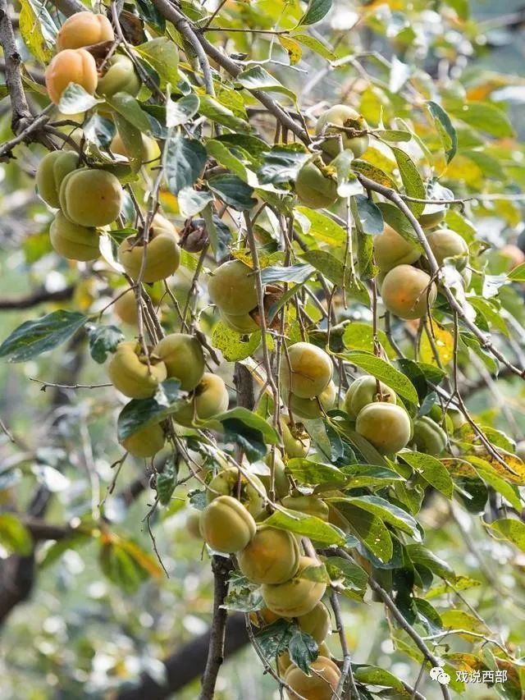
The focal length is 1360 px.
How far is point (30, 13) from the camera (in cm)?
139.4
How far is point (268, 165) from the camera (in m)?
1.18
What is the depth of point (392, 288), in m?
1.40
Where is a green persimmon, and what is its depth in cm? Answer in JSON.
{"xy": [295, 591], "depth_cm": 119.6}
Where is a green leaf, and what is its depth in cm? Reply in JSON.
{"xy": [384, 512], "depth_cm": 123.9}
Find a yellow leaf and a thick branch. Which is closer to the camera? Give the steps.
Yellow leaf: at (439, 345), depth ~ 157.4 cm
Thick branch: at (216, 627), depth ~ 132.3 cm
Comparison: 132.3 < 157.4
Closer to the camera: thick branch
